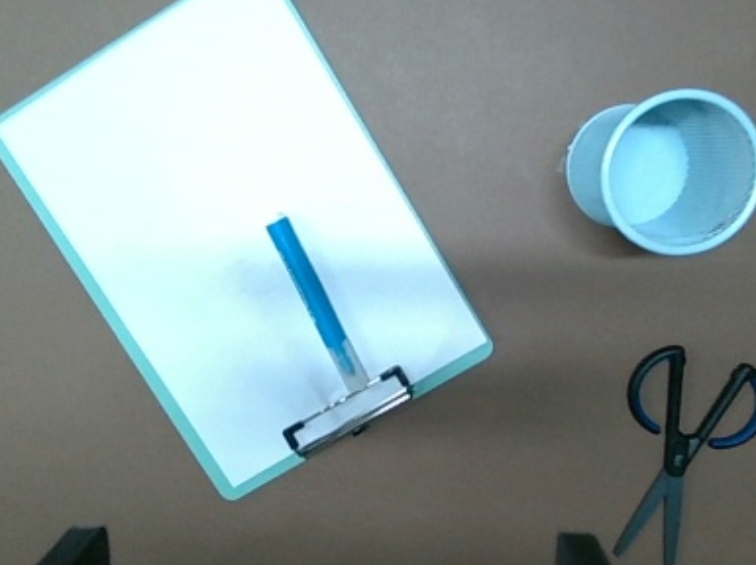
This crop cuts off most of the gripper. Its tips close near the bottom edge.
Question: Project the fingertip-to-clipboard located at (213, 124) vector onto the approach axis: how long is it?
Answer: 361 millimeters

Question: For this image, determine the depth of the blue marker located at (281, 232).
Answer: 501 millimeters

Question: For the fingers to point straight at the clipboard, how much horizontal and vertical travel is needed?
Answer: 104 millimeters to the left, 120 millimeters up

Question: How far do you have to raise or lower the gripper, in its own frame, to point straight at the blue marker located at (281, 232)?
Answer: 49 millimeters up

